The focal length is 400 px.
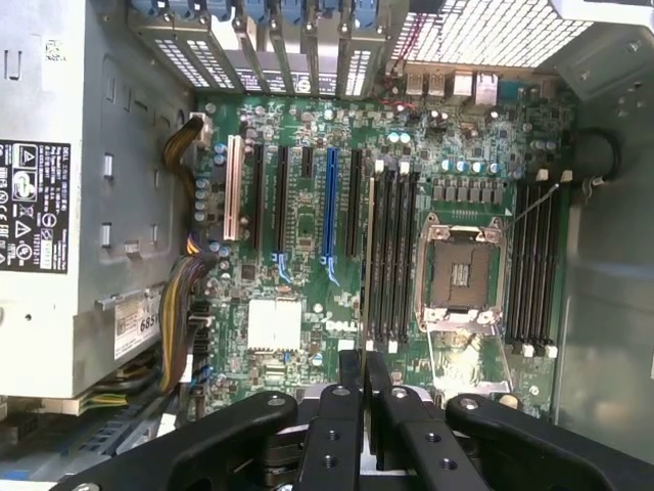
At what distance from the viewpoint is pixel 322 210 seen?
1.120 feet

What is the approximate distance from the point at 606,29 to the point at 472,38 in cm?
7.5

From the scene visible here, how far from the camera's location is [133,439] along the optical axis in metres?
0.27

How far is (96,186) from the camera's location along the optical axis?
209 mm

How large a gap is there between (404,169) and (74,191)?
229 millimetres

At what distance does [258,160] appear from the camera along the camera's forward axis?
1.077 ft

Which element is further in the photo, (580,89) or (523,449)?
(580,89)

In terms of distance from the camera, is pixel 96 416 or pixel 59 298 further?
pixel 96 416

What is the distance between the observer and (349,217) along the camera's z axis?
0.34m

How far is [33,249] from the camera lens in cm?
19.4

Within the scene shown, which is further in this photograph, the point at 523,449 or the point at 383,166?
the point at 383,166

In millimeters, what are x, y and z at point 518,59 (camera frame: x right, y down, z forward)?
(141, -139, 291)

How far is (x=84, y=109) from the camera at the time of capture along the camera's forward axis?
0.19m

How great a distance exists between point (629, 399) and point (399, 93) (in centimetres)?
28.5

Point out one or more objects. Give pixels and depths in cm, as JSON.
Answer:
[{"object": "square metal processor socket", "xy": [459, 270], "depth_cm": 34.4}, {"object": "large green motherboard", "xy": [306, 220], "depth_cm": 34.1}]

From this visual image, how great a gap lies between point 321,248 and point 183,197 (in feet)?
0.40

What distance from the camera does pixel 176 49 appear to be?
254 millimetres

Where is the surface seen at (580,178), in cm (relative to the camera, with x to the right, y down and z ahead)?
(21.3, -6.0, 33.2)
